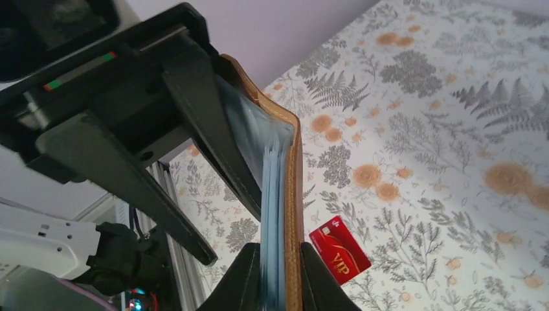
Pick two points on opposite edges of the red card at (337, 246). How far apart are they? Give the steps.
True span ≈ 8.1 cm
Endpoints: (322, 225), (356, 274)
Span in pixels = √((356 − 322)² + (274 − 225)²) = 60 px
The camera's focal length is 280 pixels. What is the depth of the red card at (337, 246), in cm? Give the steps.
Distance from the camera = focal length × true span / span in pixels = 280 × 8.1 / 60 = 37.8 cm
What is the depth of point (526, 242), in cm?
30.5
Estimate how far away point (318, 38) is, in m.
0.694
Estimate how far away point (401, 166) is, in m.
0.415
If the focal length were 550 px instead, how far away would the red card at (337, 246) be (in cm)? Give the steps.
Distance from the camera = focal length × true span / span in pixels = 550 × 8.1 / 60 = 74.2 cm
